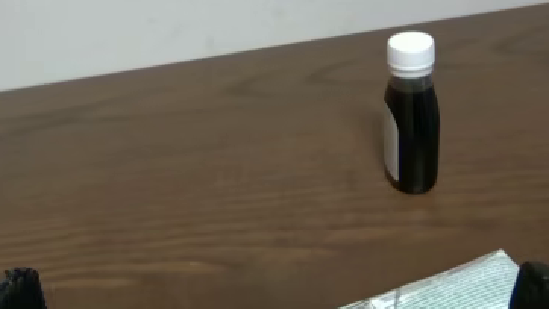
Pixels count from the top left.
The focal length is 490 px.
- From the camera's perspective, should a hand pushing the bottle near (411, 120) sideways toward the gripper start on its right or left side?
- right
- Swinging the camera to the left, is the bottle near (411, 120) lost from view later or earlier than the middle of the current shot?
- earlier
